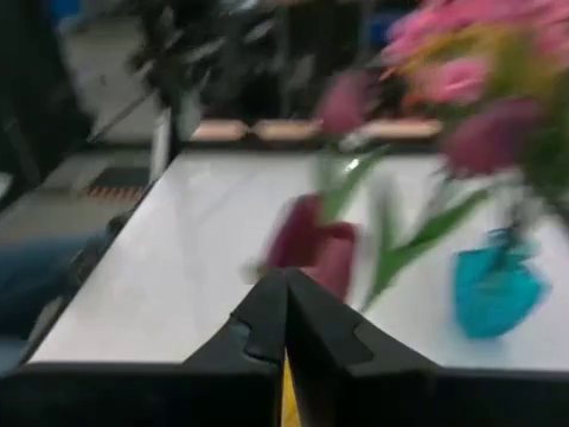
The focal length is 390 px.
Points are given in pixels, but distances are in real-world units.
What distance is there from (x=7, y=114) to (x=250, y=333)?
112.99 inches

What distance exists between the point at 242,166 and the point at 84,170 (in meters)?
2.275

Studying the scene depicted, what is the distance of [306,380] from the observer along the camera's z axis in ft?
0.261

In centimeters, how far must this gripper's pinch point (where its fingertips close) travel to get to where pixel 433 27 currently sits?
29.8

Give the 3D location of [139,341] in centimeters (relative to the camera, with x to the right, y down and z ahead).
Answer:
(-18.1, 15.8, 45.9)

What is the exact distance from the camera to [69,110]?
285.7cm

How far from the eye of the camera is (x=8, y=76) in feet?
7.387

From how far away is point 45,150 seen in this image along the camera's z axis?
2624mm

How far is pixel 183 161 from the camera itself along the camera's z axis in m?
0.859

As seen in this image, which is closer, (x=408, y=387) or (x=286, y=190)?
(x=408, y=387)

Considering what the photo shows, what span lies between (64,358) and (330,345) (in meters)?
0.486

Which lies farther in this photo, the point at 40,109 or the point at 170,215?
the point at 40,109

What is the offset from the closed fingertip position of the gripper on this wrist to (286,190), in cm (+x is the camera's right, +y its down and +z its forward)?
(0.1, -6.4, 63.5)

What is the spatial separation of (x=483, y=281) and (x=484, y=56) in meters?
0.238

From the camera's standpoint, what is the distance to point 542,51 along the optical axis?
10.71 inches

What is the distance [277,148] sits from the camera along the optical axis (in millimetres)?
876

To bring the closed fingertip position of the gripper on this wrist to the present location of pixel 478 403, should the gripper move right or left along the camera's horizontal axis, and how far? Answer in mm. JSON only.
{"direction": "right", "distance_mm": 17}

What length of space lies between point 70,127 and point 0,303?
2.696 m

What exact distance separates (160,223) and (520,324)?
54.4 centimetres

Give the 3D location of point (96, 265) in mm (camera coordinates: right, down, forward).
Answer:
(-295, 81, 574)

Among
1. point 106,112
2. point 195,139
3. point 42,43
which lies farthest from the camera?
point 106,112

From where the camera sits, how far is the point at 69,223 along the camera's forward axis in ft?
6.922

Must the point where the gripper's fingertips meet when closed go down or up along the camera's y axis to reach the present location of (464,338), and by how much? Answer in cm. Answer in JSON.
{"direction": "down", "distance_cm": 12.7}

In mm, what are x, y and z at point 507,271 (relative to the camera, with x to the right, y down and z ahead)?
(227, 59, 411)

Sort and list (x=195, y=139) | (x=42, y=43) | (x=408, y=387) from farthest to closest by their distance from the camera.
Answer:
(x=42, y=43) → (x=195, y=139) → (x=408, y=387)

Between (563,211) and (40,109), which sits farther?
(40,109)

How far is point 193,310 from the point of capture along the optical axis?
1.642 feet
